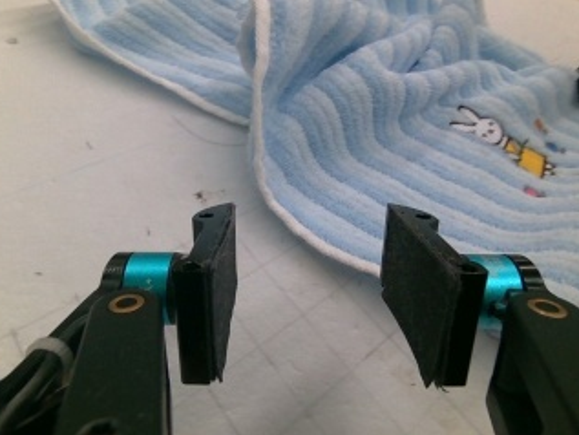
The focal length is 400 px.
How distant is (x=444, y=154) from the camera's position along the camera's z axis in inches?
8.13

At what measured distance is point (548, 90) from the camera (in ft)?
0.816

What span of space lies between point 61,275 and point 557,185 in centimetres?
23.4

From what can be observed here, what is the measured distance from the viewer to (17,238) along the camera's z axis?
0.137 m

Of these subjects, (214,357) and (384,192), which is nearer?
(214,357)

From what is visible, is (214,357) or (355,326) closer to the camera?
(214,357)

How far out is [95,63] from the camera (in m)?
0.213

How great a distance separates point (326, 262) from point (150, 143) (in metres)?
0.097

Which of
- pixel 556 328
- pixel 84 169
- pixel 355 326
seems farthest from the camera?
pixel 84 169

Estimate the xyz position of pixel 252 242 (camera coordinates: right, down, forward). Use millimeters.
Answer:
(-14, 10, 154)

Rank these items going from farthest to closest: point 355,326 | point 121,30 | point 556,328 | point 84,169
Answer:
point 121,30 → point 84,169 → point 355,326 → point 556,328

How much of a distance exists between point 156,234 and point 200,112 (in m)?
0.079

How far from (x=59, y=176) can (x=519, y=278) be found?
6.40 inches

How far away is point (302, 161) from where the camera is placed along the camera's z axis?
18.1 centimetres

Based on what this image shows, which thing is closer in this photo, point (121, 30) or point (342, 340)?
point (342, 340)

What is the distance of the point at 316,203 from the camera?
17.1 cm

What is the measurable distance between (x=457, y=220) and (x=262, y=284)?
9.6 centimetres

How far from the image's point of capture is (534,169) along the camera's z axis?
0.215 metres

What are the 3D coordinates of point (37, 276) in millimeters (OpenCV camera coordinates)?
(-85, 20, 129)

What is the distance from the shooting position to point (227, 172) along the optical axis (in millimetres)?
175

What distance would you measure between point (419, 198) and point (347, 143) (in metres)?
0.042

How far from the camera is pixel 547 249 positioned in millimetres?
179

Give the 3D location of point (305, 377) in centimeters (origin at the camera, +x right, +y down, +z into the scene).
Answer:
(0.5, 5.0, 12.4)
